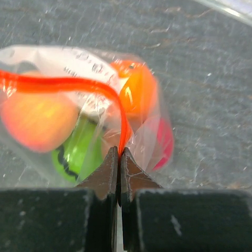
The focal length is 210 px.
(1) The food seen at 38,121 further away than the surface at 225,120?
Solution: no
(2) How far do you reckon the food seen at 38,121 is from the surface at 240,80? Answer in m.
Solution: 0.364
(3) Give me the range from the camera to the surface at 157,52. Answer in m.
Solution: 0.387
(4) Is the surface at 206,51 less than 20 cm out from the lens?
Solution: no
